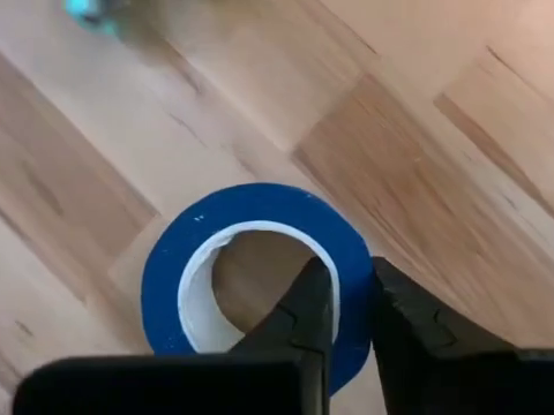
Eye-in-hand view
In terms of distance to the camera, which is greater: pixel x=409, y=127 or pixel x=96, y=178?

pixel x=96, y=178

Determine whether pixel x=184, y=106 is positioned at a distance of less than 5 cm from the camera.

no

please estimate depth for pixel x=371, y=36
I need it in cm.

11.7

